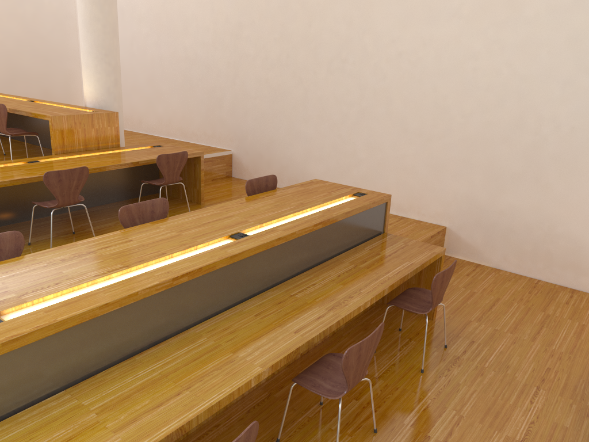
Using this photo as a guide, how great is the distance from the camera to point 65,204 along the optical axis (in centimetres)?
421

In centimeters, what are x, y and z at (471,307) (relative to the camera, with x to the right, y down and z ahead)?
(151, 73, 433)

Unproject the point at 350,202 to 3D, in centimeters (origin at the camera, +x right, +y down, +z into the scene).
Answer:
(42, -14, 387)

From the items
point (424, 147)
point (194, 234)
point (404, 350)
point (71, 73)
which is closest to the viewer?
point (194, 234)

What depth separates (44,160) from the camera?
4860mm

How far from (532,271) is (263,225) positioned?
10.1 ft

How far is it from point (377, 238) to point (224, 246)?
1597mm

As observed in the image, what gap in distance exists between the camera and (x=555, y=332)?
398 centimetres

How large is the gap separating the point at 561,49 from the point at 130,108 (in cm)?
630

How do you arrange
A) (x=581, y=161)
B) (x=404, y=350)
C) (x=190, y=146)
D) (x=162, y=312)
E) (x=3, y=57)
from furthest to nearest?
(x=3, y=57) → (x=190, y=146) → (x=581, y=161) → (x=404, y=350) → (x=162, y=312)

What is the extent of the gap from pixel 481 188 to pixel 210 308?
3441 millimetres

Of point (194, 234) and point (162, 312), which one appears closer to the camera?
point (162, 312)

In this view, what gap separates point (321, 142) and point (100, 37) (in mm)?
2764

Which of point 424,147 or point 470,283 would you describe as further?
point 424,147

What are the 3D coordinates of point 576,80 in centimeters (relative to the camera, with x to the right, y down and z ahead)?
(244, -122, 442)

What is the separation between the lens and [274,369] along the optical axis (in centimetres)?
235

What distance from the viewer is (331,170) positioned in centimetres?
617

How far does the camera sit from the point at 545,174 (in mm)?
4733

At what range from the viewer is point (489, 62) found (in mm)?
4817

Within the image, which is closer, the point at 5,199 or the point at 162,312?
the point at 162,312

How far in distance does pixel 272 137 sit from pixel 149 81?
2556 mm

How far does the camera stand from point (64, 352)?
6.76 ft

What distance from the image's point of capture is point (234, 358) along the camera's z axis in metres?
2.35
